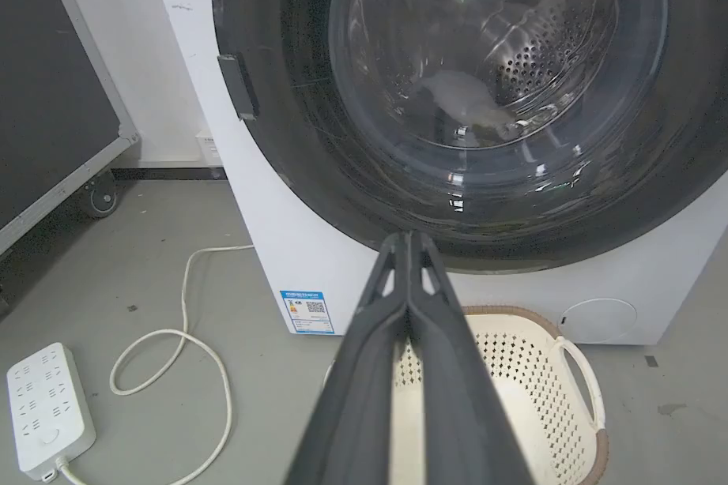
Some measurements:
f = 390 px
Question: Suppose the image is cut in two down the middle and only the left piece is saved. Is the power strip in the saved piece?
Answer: yes

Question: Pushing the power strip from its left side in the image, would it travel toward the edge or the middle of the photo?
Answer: the middle

